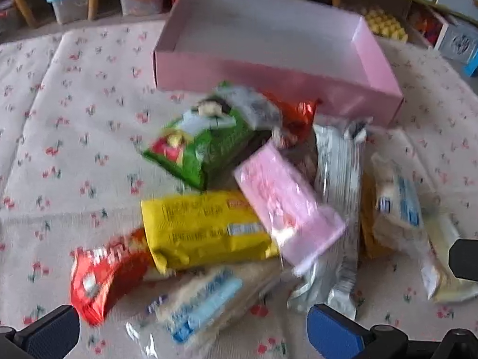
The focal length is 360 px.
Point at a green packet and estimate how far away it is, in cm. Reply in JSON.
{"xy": [199, 143], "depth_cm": 24.2}
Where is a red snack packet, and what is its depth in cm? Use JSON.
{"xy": [104, 274], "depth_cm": 20.6}
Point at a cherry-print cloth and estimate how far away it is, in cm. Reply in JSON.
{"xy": [17, 164], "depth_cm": 28.8}
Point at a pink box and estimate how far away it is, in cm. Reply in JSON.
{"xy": [292, 48], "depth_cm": 39.3}
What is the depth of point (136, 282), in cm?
22.2
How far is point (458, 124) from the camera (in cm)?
34.2
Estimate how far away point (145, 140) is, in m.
0.299
